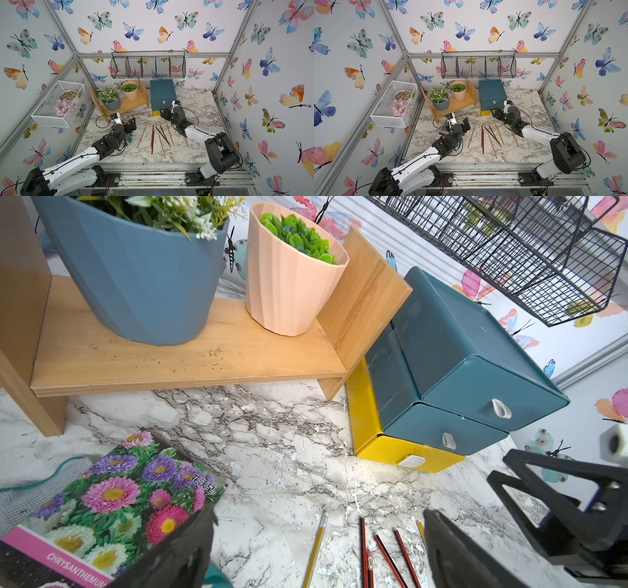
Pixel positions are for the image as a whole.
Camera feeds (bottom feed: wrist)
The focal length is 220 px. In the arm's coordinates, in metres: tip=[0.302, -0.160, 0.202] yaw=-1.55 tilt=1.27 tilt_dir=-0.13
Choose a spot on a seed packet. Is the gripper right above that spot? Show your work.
Seed packet: pixel (112, 501)
Spot straight below the gripper: (231, 577)
Gap right in the image ≈ -0.120 m
Gap up in the image ≈ 0.043 m
Image right, in the arm's axes = (cos(yaw), sin(yaw)) = (cos(-1.55), sin(-1.55)) = (0.021, -1.000)
Image up, in the arm's axes = (-sin(yaw), cos(yaw)) = (1.000, 0.021)
Move = gap right · image right + gap up · image up = -0.120 · (0.021, -1.000) + 0.043 · (1.000, 0.021) = (0.040, 0.121) m
New position = tip + move = (0.302, -0.160) + (0.040, 0.121) = (0.342, -0.039) m
Distance to move = √(0.040² + 0.121²) = 0.127 m
Lined up (within 0.02 m)? 0.127 ≥ 0.02, so no
